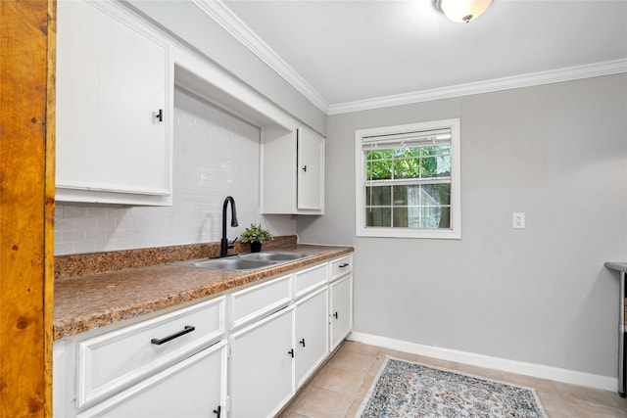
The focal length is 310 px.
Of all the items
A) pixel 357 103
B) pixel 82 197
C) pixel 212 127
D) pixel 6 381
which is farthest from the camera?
pixel 357 103

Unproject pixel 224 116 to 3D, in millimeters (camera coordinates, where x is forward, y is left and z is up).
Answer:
(2236, 637, 661)

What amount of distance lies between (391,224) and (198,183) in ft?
5.91

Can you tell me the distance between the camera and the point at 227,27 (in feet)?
5.75

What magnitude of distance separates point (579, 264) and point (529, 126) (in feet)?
3.68

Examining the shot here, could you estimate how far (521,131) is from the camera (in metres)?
2.51

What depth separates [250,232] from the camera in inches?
94.1

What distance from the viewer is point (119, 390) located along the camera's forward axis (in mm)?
903

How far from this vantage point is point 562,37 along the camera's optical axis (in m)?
1.96

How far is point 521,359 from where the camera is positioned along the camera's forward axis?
8.09 feet

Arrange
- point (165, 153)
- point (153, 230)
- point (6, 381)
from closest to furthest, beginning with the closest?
point (6, 381)
point (165, 153)
point (153, 230)

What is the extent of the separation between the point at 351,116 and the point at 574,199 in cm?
197

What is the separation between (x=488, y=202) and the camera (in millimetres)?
2600

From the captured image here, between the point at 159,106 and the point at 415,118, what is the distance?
225 centimetres

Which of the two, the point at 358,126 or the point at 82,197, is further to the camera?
the point at 358,126

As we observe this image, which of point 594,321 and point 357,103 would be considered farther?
point 357,103

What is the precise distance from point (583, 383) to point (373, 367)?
1.52 metres

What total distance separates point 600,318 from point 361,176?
2.14 meters

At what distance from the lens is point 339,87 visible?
2.74m

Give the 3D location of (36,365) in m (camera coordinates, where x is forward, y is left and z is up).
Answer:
(0.53, 0.47, -0.27)

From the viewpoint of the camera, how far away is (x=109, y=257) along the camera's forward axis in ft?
4.76

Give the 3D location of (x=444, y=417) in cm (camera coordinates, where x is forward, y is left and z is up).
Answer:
(188, -79, -126)

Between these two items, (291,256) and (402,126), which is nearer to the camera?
(291,256)
